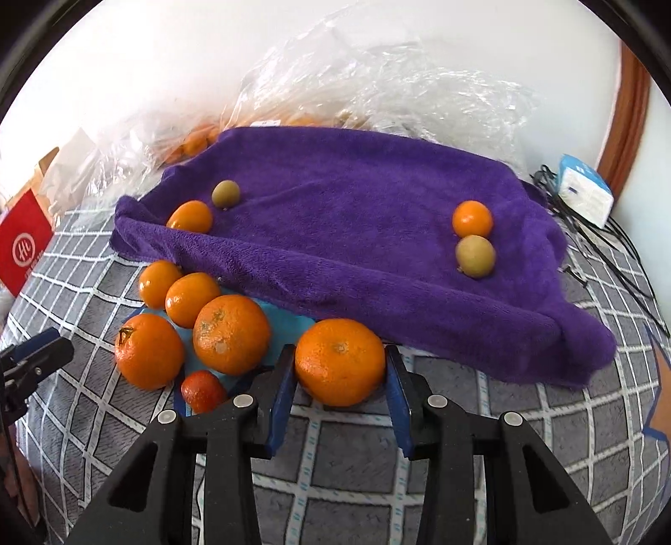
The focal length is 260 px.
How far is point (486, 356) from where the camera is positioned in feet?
0.366

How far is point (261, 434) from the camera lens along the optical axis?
0.199ft

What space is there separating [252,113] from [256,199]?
204 millimetres

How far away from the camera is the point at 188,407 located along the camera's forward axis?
0.345ft

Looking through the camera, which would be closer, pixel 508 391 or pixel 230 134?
pixel 508 391

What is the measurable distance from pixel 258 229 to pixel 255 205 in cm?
3.5

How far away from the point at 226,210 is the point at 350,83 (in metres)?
0.262

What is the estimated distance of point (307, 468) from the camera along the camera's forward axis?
9.0 centimetres

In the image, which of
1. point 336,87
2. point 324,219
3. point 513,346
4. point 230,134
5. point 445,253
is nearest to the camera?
point 513,346

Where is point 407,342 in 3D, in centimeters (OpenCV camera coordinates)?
(3.8, 3.6, 12.8)

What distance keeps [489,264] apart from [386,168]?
15.9 cm

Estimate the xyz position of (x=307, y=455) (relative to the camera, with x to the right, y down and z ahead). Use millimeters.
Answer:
(-13, 82, 94)

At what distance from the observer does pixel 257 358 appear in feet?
0.374

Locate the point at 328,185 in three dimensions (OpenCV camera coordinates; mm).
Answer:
(-7, -80, 229)

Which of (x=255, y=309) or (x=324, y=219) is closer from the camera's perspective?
(x=255, y=309)

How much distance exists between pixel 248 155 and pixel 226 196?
0.103 m

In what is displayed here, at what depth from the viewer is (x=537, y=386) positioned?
0.344ft

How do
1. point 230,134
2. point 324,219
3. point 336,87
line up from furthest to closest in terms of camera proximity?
point 336,87 > point 230,134 > point 324,219

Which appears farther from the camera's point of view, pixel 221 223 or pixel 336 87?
pixel 336 87

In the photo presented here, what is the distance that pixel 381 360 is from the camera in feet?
0.326

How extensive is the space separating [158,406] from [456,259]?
20.7 cm

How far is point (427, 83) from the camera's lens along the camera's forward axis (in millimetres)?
259

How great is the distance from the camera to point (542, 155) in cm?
32.8
